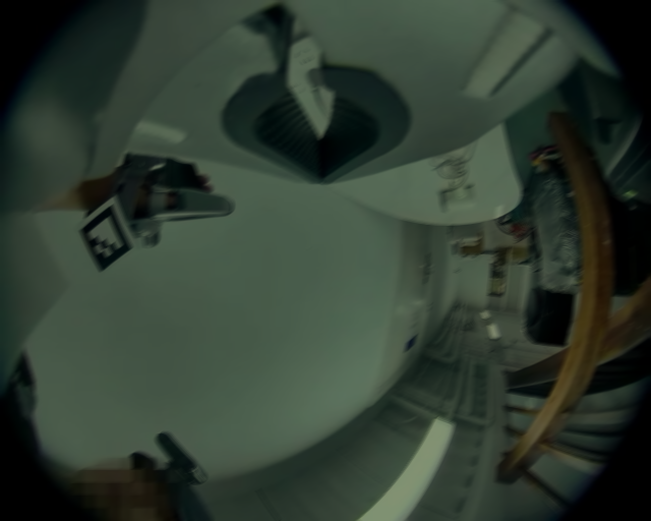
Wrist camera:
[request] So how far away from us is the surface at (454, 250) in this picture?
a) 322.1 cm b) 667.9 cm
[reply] a) 322.1 cm
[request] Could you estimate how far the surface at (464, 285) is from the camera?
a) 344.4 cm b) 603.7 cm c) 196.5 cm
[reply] a) 344.4 cm
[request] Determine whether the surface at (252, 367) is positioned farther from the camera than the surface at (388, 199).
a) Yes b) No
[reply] b) No
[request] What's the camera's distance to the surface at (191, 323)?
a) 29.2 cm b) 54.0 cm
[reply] a) 29.2 cm
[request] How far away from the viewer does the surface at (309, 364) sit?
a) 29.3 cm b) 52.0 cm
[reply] b) 52.0 cm
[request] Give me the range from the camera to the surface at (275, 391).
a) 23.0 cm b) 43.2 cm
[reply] b) 43.2 cm
